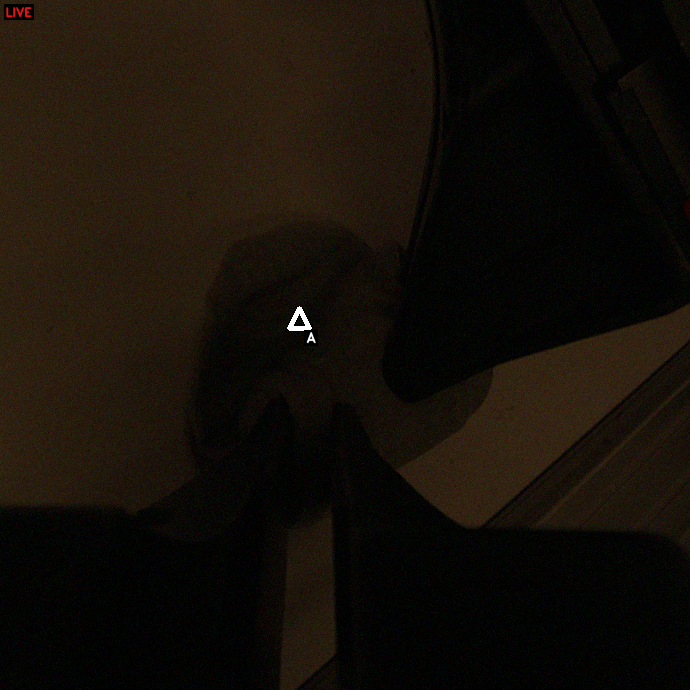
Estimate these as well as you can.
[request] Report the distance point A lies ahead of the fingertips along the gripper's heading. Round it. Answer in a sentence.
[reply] In the gripper's forward direction, the gap from the tips to point A measures 4 centimetres.
